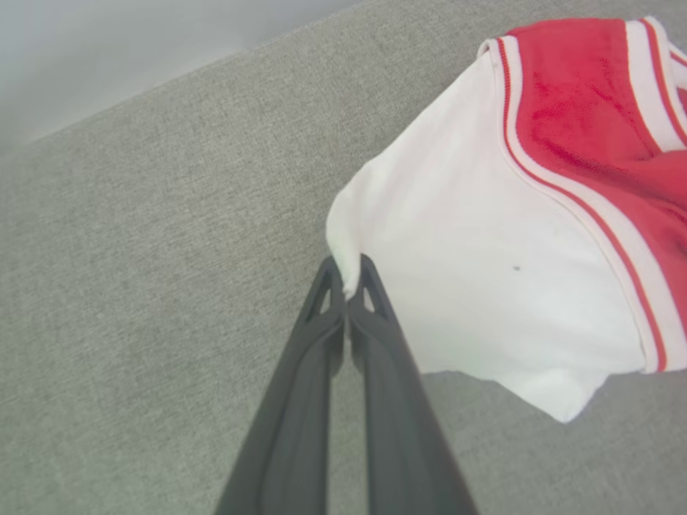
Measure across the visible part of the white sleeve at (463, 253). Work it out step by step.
Actual span ≈ 13.7 cm
Endpoints: (400, 135), (548, 413)
Span in pixels = √((548 − 400)² + (413 − 135)²) = 315 px
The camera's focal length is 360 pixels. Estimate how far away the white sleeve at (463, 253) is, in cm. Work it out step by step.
Depth = focal length × actual span ÷ span in pixels = 360 × 13.7 ÷ 315 = 15.7 cm
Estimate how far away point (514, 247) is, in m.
0.157
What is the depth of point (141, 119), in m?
0.188
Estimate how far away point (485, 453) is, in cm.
14.8
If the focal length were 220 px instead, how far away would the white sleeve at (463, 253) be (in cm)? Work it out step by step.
Depth = focal length × actual span ÷ span in pixels = 220 × 13.7 ÷ 315 = 9.6 cm
